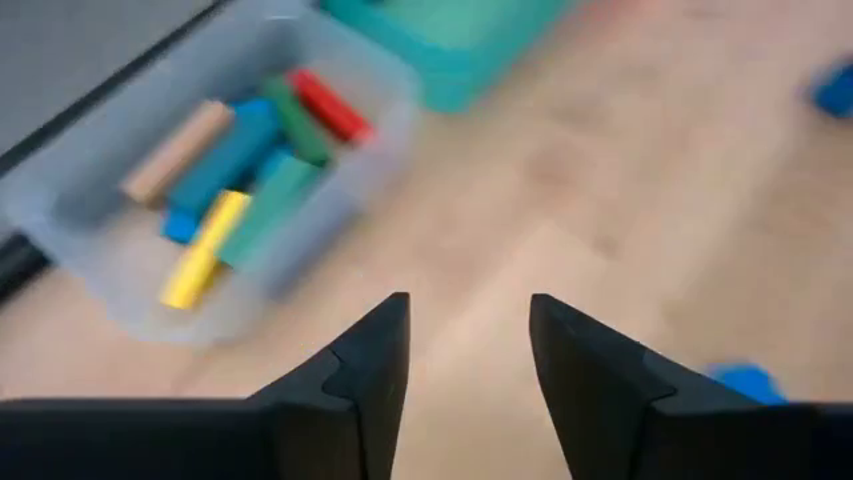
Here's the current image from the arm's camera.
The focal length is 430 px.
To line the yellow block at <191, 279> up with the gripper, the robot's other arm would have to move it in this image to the right.
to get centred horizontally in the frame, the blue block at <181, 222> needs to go right.
